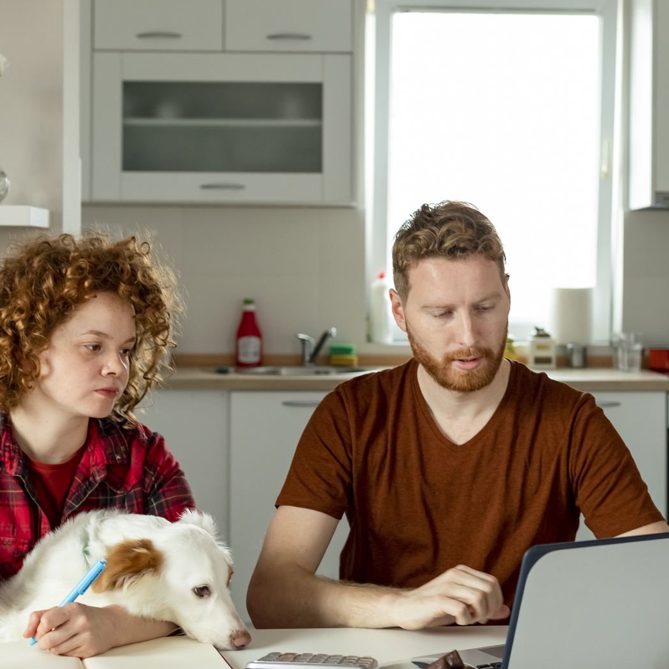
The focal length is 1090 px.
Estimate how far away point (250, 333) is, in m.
3.916
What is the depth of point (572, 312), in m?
4.129
